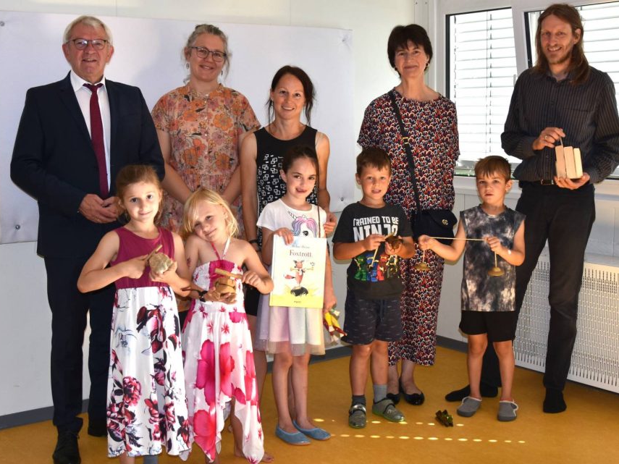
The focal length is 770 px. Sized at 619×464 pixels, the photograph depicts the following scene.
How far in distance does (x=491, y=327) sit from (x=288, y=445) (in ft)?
3.67

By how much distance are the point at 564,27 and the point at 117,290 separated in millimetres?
2381

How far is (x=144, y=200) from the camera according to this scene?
287cm

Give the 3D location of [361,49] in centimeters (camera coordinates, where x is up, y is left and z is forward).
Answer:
(115, -33, 486)

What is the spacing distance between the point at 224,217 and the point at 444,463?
54.9 inches

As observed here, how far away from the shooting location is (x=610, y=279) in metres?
3.91

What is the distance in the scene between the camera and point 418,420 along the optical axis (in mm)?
3725

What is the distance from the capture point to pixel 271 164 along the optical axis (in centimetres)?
343

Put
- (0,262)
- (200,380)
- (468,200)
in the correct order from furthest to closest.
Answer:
(468,200) > (0,262) > (200,380)

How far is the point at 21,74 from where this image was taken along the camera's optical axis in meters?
3.60

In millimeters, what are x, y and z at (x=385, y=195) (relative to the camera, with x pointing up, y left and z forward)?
(183, -376, 3795)

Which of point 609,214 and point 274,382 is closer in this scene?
point 274,382

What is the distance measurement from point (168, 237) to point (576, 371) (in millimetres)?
2392

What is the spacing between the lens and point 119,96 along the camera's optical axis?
335 cm

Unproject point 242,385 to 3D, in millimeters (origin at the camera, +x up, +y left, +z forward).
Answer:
(-601, 261, 3012)

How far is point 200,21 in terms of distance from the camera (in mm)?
4099

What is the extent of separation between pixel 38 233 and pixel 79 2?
1197 mm

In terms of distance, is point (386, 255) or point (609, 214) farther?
point (609, 214)

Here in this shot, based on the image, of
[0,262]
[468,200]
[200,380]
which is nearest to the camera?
[200,380]

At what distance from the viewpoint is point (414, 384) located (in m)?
4.05

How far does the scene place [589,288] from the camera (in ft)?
13.2

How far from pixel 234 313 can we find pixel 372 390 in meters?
1.43
